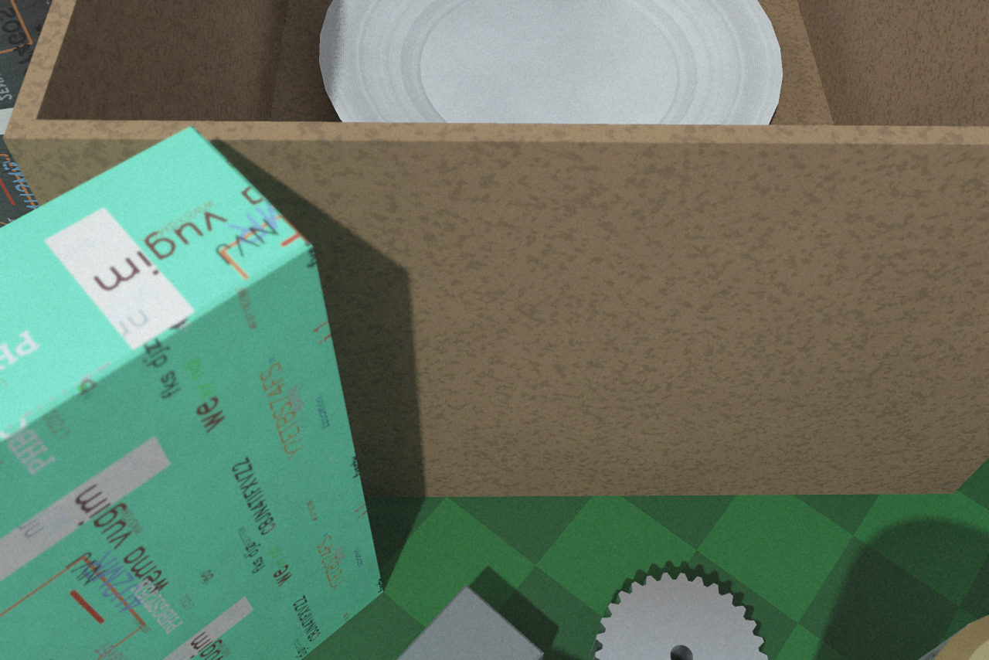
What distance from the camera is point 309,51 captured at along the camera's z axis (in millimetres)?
452

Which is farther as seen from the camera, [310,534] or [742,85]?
[742,85]

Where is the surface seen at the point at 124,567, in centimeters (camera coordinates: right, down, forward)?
(-7.3, 4.7, 19.2)

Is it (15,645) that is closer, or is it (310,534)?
(15,645)

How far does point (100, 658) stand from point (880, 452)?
0.767 ft

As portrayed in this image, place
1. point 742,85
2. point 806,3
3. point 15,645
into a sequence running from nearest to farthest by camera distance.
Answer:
1. point 15,645
2. point 742,85
3. point 806,3

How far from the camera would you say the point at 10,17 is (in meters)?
0.251

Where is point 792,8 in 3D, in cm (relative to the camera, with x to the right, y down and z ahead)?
(14.6, -15.8, 47.9)

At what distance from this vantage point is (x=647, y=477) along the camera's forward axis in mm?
324

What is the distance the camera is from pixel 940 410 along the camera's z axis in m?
0.289

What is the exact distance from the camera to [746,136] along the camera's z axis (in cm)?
19.5

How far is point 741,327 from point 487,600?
0.127 meters

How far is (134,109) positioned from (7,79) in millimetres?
43

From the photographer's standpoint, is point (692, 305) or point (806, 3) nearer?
point (692, 305)

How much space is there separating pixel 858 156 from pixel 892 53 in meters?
0.207

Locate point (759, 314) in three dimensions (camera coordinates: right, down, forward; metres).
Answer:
(0.067, -0.004, 0.245)

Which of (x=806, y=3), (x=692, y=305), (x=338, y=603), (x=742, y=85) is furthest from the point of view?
(x=806, y=3)

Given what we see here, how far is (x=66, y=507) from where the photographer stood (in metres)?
0.166

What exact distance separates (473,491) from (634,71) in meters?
0.219

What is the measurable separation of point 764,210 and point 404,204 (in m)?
0.078

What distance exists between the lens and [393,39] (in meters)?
0.445

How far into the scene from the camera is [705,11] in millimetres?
457

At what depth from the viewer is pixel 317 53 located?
0.451m
